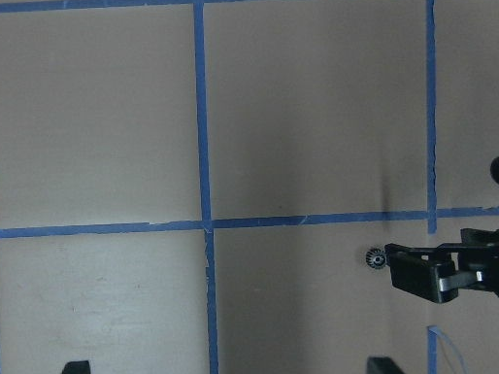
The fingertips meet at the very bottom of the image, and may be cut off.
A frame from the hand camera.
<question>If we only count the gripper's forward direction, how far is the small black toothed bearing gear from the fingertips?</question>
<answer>Approximately 32.3 cm.</answer>
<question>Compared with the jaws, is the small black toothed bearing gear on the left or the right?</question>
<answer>Right.</answer>
